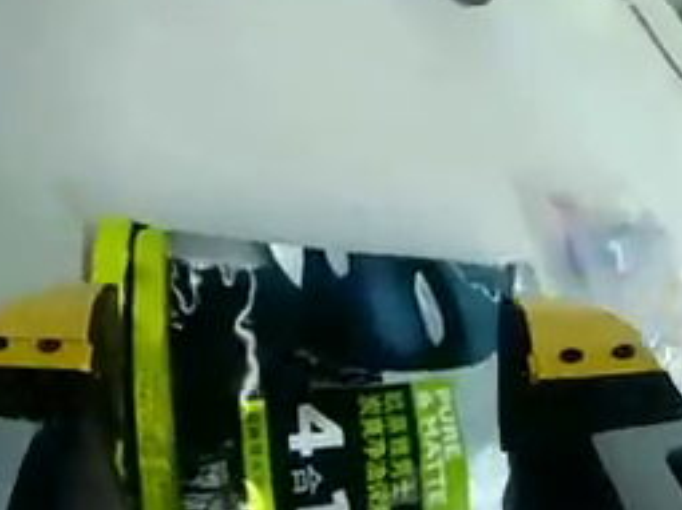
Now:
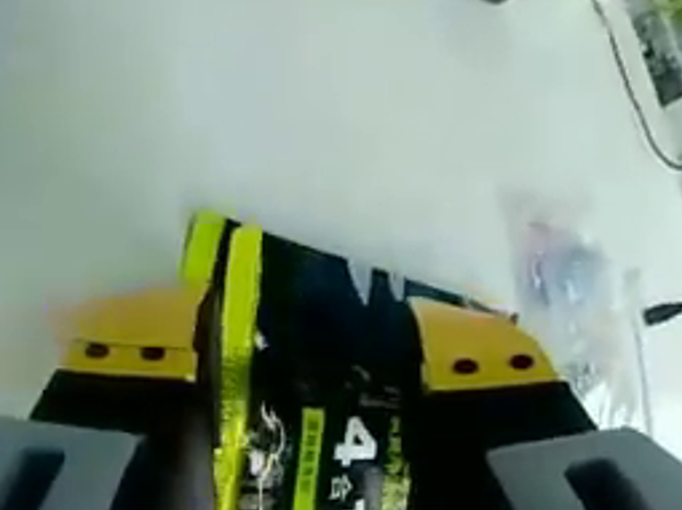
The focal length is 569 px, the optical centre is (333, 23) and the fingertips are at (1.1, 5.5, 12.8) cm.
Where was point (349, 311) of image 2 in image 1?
[279, 293]
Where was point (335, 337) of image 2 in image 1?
[267, 321]
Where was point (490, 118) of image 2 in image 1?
[486, 108]
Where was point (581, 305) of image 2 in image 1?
[634, 276]
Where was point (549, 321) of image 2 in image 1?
[591, 294]
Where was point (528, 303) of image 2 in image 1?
[559, 277]
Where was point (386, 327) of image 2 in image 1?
[332, 306]
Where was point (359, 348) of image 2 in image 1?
[299, 330]
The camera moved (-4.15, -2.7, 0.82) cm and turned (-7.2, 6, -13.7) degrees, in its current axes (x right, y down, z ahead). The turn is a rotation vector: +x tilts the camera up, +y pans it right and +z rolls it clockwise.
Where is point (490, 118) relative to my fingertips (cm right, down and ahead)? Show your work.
Match in image 1: (486, 108)
Lens distortion: small
Corrected for the turn = (486, 108) rotated by (7.2, -6, 13.7) degrees = (407, 61)
Disparity in x = 407 - 490 = -83 px
Pixels from centre = 407 - 333 = 74 px
Depth = (focal length * move right - pixels from centre * move ahead) / disparity = (569 * (-4.15) - 74 * 0.82) / (-83) = (-2361.35 - 60.68) / (-83) = -2422.03 / (-83) = 29.2 cm
Right of the camera ≈ 8.4 cm
Down from the camera ≈ 5.1 cm
From the fingertips = (right, down, depth) - fingertips = (8.4, 5.1, 29.2) - (1.1, 5.5, 12.8) = (7.3, -0.4, 16.4) cm
Between the fingers? no
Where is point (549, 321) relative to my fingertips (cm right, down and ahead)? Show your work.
Match in image 1: (591, 294)
Lens distortion: too large to triangulate
Depth by eye ≈ 24.1 cm
Right of the camera ≈ 10.8 cm
Down from the camera ≈ 14.9 cm
From the fingertips = (right, down, depth) - fingertips = (10.8, 14.9, 24.1) - (1.1, 5.5, 12.8) = (9.7, 9.4, 11.3) cm
Between the fingers? no
